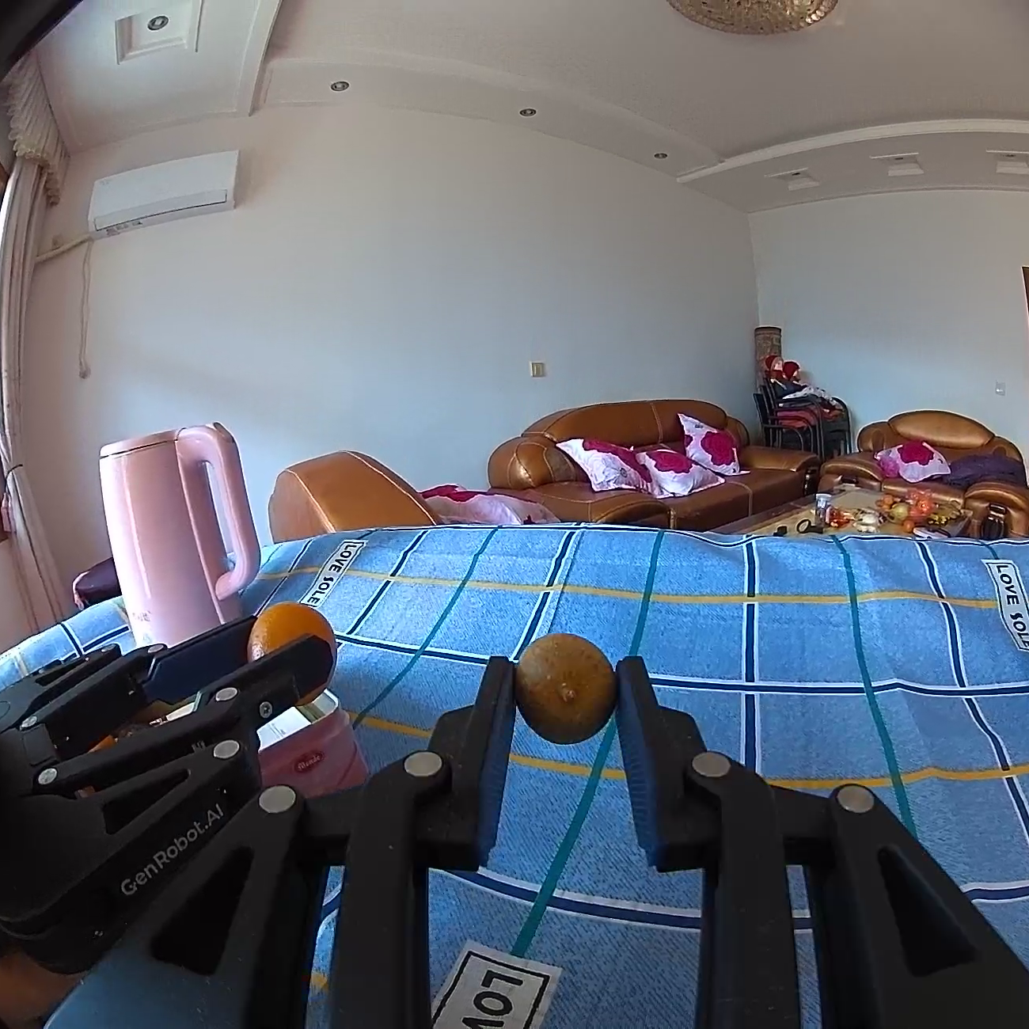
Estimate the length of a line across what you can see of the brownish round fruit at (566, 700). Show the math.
True size ≈ 2.7 cm
Endpoints: (566, 634), (566, 743)
Size in pixels = 743 − 634 = 109 px
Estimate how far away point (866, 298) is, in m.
3.088
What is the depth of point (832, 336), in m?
3.446
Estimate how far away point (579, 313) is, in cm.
286.1
